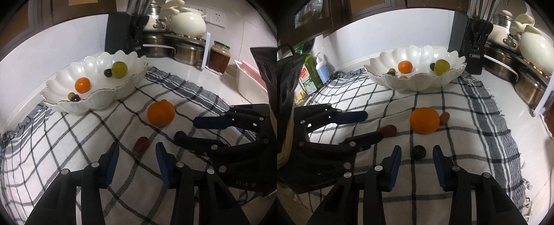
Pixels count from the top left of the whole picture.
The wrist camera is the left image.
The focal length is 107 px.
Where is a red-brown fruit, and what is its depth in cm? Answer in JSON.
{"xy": [141, 145], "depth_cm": 14.7}
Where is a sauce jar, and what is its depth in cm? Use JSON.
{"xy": [219, 58], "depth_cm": 29.4}
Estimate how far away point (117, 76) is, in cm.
27.9
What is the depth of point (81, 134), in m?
0.178
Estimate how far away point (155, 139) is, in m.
0.166
